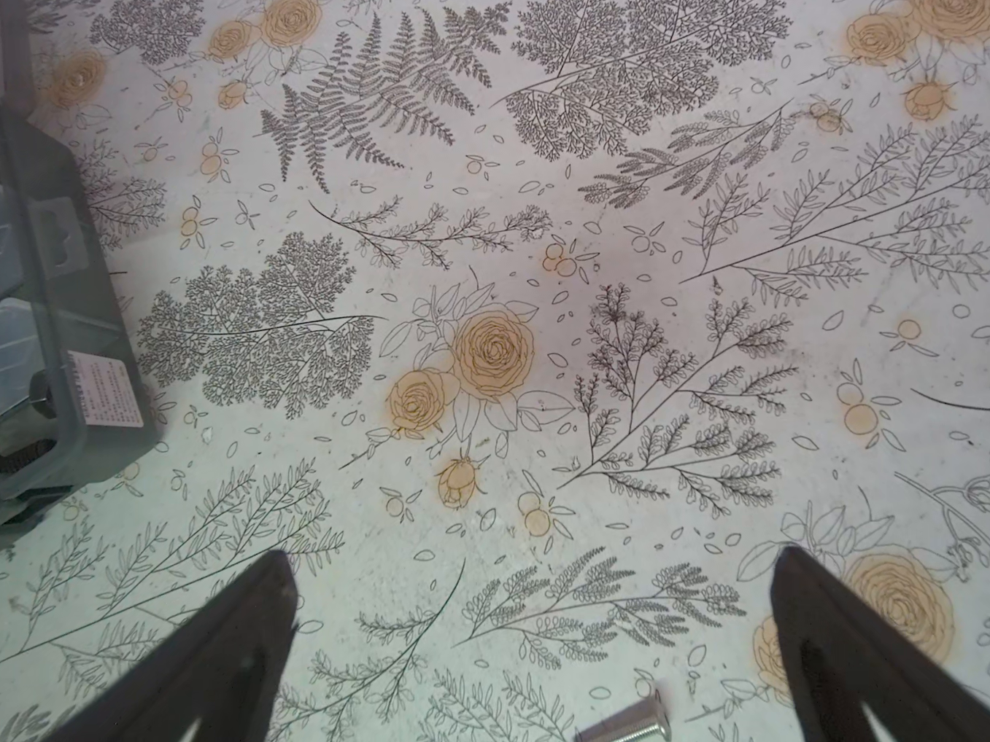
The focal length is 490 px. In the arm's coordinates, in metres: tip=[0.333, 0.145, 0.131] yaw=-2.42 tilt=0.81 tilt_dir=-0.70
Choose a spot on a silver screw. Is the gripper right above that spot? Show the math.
Silver screw: pixel (641, 719)
Going straight down, the gripper lands at: (577, 530)
Offset right in the picture ≈ 0.023 m
Offset up in the picture ≈ -0.060 m
Picture right, in the arm's axes = (cos(yaw), sin(yaw)) = (cos(-2.42), sin(-2.42)) = (-0.751, -0.661)
Picture up, in the arm's axes = (-sin(yaw), cos(yaw)) = (0.661, -0.751)
Move = offset right · picture right + offset up · picture up = 0.023 · (-0.751, -0.661) + (-0.060) · (0.661, -0.751) = (-0.057, 0.030) m
New position = tip + move = (0.333, 0.145) + (-0.057, 0.030) = (0.276, 0.175) m
Length of the move = √((-0.057)² + 0.030²) = 0.064 m
Lined up (within 0.02 m)? 0.064 ≥ 0.02, so no
